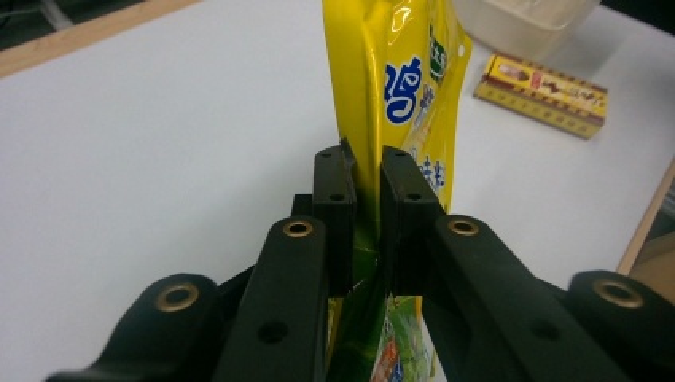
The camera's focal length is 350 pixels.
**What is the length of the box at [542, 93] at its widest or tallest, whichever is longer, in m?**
0.119

